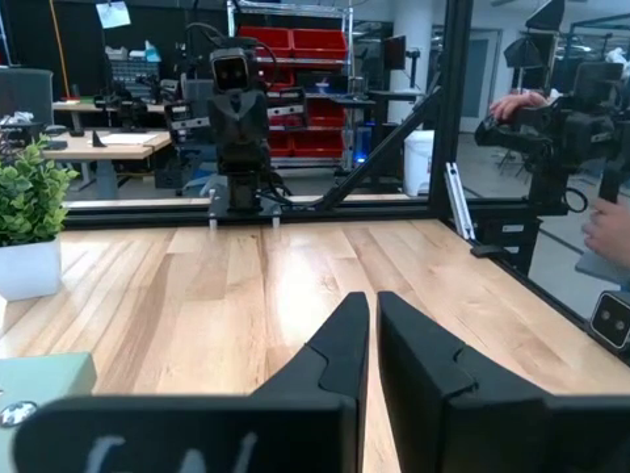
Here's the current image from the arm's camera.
> How far off is the spot at column 278, row 331 from the spot at column 586, row 377 (inches)? A rough figure will do. Leave out the unit.
12
> depth of the spot at column 278, row 331
In inches, please. A rough figure will do. Leave out the unit.
18
> How far off is the spot at column 586, row 377 from whoever took this picture (inches)? A rough figure will do. Leave out the unit.
15
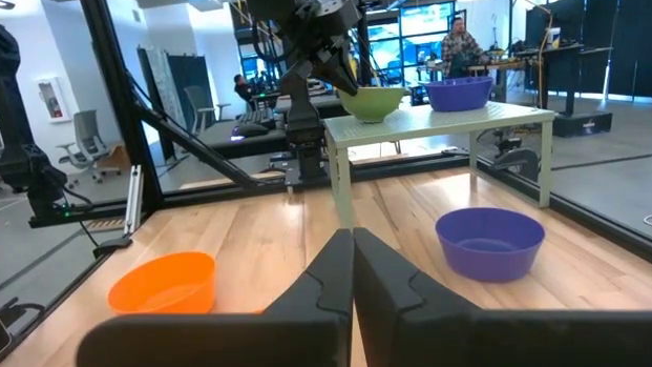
> How far off is the spot at column 20, row 185 from the spot at column 129, row 161 (inches)? A rough figure will do. Leave out the unit.
9
> depth of the spot at column 34, row 182
In inches, please. A rough figure will do. Leave out the unit.
28
> How far off is the spot at column 20, row 185 from whoever took this picture (inches)? A rough figure will do. Leave out the unit.
28
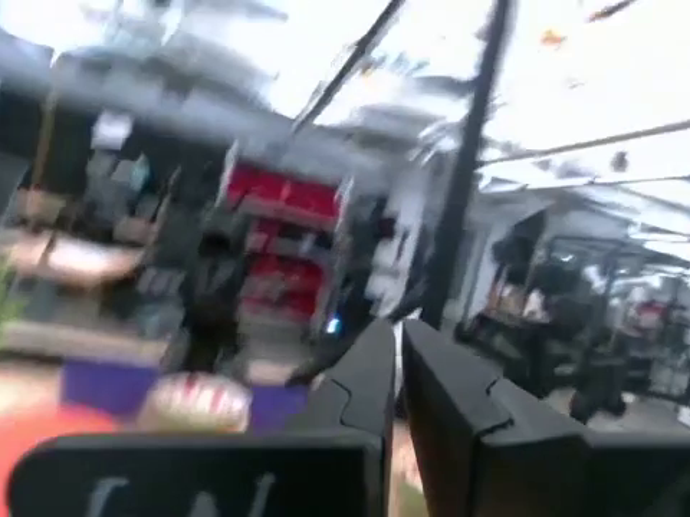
> How far off is the spot at column 644, row 244 from the spot at column 682, row 104 (inches)? A rough figure will do. Leave out the unit.
50
> depth of the spot at column 644, row 244
In inches, please. A rough figure will do. Leave out the unit.
160
> How far off is the spot at column 686, row 134 from whoever took this picture (inches)? A rough figure will do. Leave out the unit.
136
